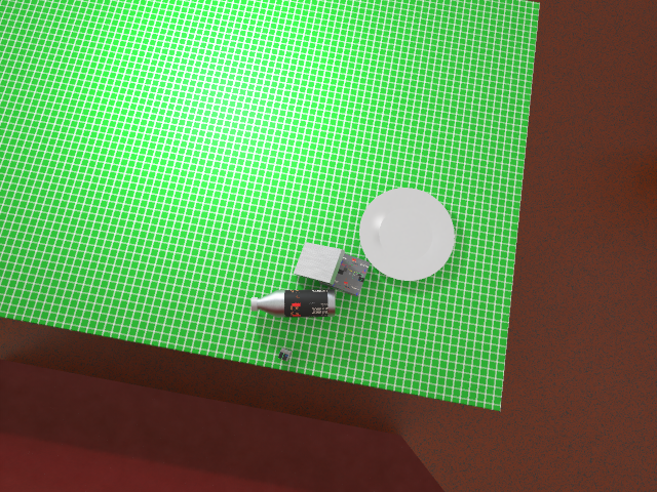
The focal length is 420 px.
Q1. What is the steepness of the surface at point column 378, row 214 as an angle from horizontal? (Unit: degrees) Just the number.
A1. 17

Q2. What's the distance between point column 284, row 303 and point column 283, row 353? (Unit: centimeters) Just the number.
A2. 10

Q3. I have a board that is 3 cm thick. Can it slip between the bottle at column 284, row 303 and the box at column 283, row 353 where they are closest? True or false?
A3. True.

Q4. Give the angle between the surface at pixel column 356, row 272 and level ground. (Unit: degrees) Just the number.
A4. 0

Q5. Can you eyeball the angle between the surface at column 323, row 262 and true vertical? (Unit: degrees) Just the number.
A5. 52

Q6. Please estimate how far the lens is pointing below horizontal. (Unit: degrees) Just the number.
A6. 79

